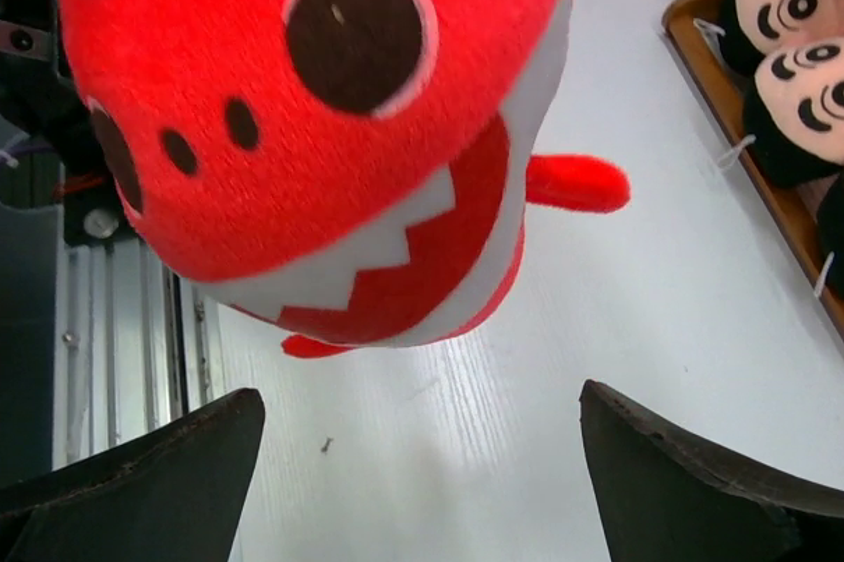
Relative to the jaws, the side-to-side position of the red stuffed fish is 1.5 centimeters left.
